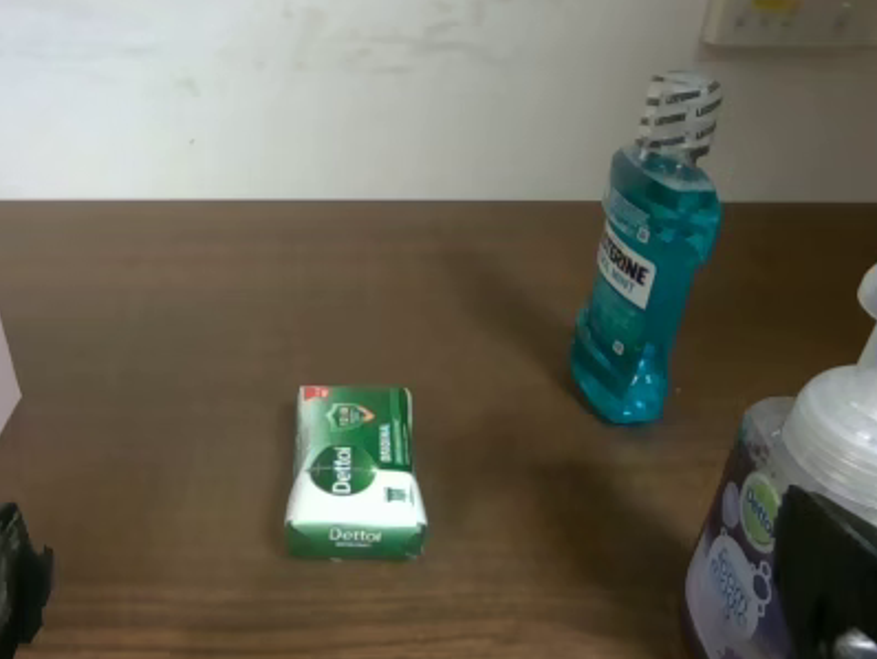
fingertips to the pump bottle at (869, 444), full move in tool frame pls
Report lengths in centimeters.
It's 13.3 centimeters right, 4.9 centimeters down and 8.5 centimeters forward.

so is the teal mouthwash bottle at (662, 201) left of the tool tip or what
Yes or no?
no

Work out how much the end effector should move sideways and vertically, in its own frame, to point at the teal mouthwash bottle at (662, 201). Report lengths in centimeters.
You'd move 13.0 centimeters right and 3.2 centimeters down.

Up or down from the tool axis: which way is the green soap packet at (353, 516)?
It's down.

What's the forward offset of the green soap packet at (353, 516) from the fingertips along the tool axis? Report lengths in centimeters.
Approx. 14.8 centimeters.

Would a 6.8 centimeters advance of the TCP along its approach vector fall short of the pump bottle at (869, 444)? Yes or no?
yes

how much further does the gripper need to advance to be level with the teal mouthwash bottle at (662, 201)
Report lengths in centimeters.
That'd be 24.3 centimeters.

